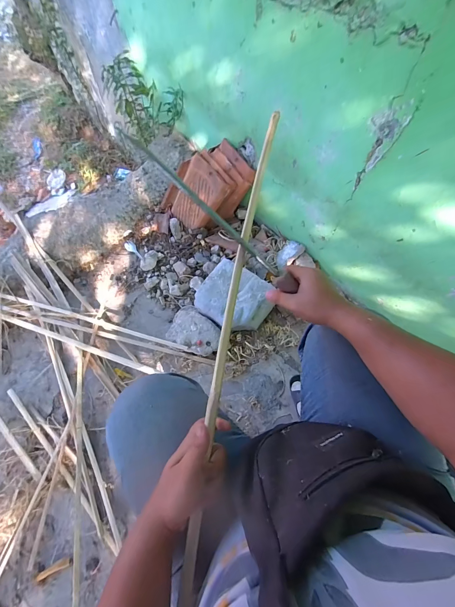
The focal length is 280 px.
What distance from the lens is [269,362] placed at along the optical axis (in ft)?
2.861

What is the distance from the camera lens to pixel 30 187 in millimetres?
1785

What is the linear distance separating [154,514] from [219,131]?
104.7 cm

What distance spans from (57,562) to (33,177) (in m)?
2.042

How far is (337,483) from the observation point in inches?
10.96

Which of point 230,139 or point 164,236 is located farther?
point 164,236

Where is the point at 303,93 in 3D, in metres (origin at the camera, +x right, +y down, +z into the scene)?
(0.176, -0.488, 0.652)

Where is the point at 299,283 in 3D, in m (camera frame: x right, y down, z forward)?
(0.114, -0.032, 0.443)

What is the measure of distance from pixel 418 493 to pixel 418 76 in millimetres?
632

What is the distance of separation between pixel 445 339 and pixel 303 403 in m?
0.516

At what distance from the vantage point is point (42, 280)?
952mm

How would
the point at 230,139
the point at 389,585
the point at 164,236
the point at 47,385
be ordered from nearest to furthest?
the point at 389,585, the point at 47,385, the point at 230,139, the point at 164,236

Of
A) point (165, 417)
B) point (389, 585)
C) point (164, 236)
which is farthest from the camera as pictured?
point (164, 236)

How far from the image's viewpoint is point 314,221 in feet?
2.808

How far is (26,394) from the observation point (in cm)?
83.5

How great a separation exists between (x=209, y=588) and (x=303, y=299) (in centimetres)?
35.2

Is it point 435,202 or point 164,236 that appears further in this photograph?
point 164,236

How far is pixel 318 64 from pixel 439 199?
375 mm

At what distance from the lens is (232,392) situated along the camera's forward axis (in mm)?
835

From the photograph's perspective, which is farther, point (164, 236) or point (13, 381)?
point (164, 236)

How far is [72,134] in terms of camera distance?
1943mm

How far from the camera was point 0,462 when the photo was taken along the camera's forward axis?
74.7 centimetres

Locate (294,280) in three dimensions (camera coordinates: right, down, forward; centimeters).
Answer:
(10.6, -3.6, 44.6)
